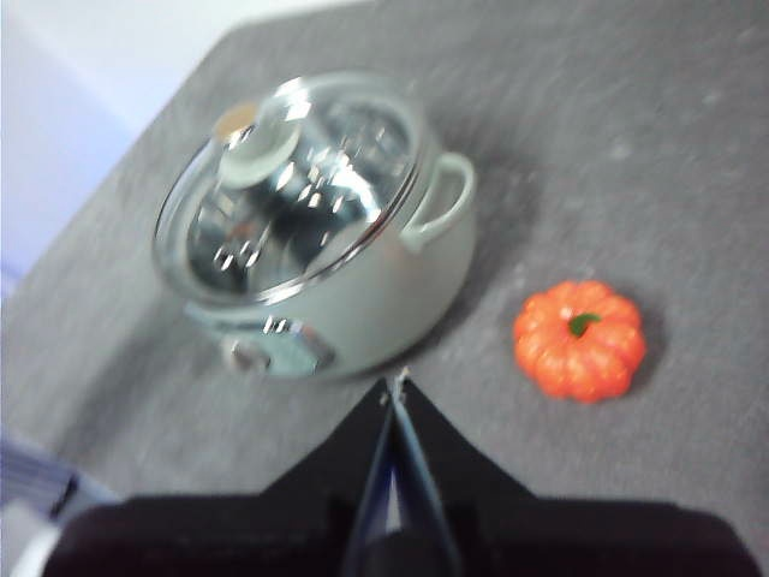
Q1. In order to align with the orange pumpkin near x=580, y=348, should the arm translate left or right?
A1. right

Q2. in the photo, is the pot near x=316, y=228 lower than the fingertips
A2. no

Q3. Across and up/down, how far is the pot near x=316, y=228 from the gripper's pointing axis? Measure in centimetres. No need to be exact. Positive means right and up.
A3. -8, -7

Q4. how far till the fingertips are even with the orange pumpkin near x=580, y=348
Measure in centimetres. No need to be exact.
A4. 19

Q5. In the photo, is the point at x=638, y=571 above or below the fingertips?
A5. below

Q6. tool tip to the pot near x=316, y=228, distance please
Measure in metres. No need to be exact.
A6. 0.44

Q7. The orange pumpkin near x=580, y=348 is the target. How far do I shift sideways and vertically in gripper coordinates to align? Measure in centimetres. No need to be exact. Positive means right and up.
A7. 12, -9

